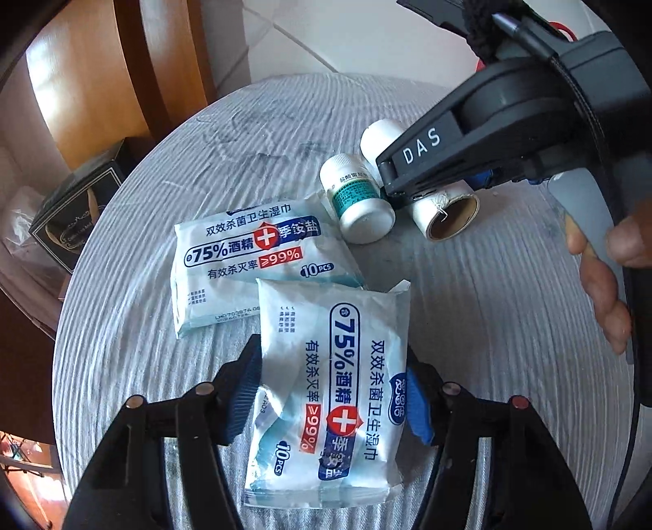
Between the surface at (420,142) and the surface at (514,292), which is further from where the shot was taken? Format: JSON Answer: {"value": "surface at (514,292)"}
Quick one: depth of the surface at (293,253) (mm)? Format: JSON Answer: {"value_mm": 124}
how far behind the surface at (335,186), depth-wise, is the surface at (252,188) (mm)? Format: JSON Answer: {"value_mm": 39}
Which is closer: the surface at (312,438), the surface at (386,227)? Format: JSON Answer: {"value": "surface at (312,438)"}
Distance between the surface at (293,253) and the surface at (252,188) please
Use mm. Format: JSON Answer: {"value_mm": 95}
